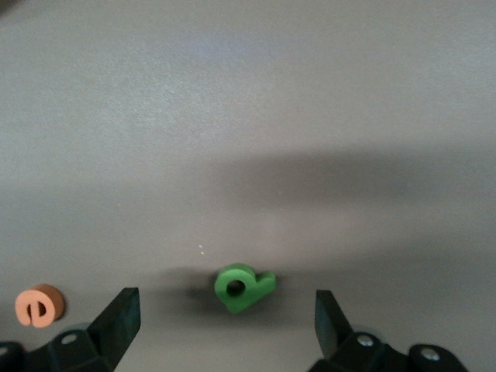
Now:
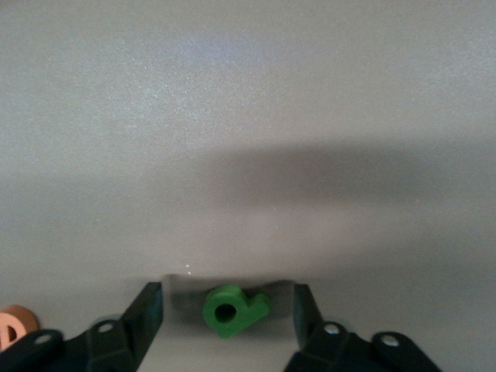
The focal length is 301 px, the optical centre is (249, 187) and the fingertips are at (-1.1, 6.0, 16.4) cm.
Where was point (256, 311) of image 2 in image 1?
[264, 286]
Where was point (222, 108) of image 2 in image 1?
[232, 102]
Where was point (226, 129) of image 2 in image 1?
[236, 122]
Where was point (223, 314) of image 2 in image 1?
[233, 289]
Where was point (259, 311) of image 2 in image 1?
[267, 287]
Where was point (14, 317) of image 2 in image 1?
[43, 294]
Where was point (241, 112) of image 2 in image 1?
[249, 105]
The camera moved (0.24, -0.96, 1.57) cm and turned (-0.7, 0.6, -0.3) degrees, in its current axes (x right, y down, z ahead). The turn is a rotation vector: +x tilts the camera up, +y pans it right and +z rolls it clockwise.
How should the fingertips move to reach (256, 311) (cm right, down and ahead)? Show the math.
Match in image 1: (264, 286)
Lens distortion: small
Without the rotation = (264, 286) rotated by (0.7, -0.6, 0.3) degrees = (260, 282)
Disparity in y = 282 - 311 = -29 px
Pixels from centre = 282 - 187 = 95 px
Depth = (focal length * move down - pixels from centre * move ahead) / disparity = (301 * (-0.96) - 95 * 1.57) / (-29) = (-288.96 - 149.15) / (-29) = -438.11 / (-29) = 15.1 cm
Right of the camera = (x - centre x) * depth / focal length = (256 - 249) * 15.1 / 301 = 0.4 cm
Down from the camera = (y - centre y) * depth / focal length = (311 - 187) * 15.1 / 301 = 6.2 cm
From the fingertips = (right, down, depth) - fingertips = (0.4, 6.2, 15.1) - (-1.1, 6.0, 16.4) = (1.5, 0.2, -1.3) cm
Would closing now pinch that exact spot? yes
